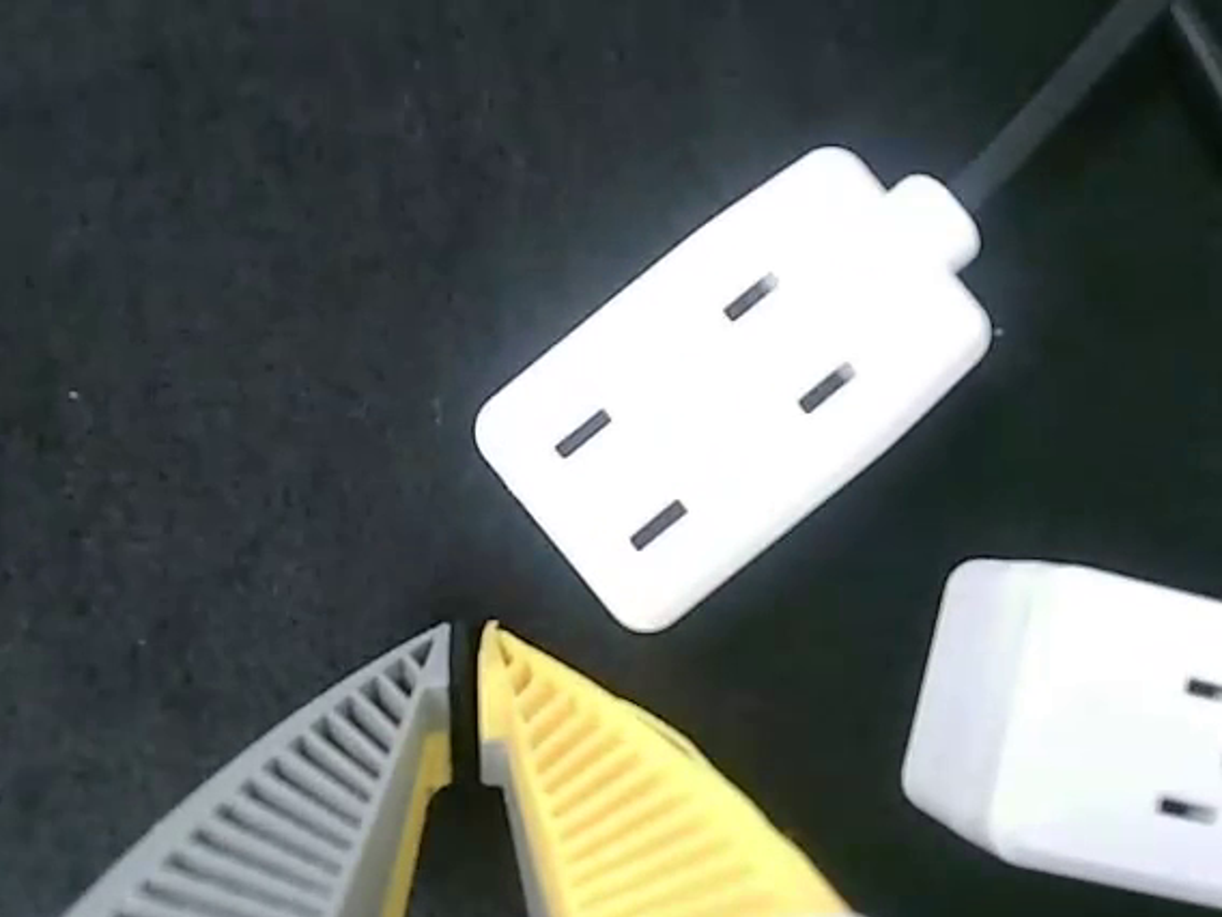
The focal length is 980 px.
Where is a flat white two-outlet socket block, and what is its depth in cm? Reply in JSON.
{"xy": [741, 412], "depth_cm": 9.7}
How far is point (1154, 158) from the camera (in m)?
0.117
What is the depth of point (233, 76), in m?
0.119
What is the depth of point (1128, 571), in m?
0.118
